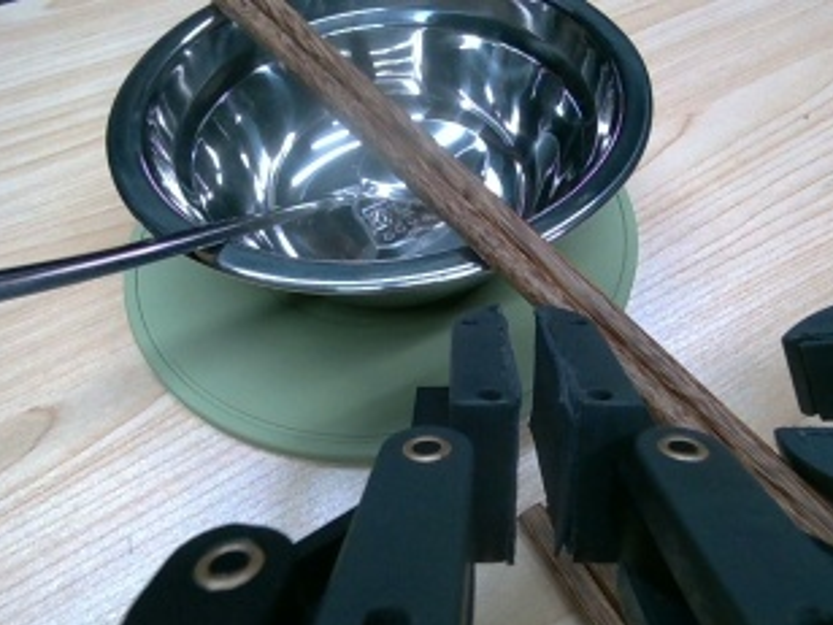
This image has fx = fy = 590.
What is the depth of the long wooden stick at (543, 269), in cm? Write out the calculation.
Physical size: about 1.0 cm
Endpoints: (523, 292), (559, 252)
Size in pixels = sqrt((559 - 523)^2 + (292 - 252)^2) = 54 px
Distance from the camera = focal length * physical size / size in pixels = 590 * 1.0 / 54 = 10.9 cm
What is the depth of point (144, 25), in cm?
26.8
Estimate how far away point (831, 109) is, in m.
0.224
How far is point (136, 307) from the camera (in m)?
0.173
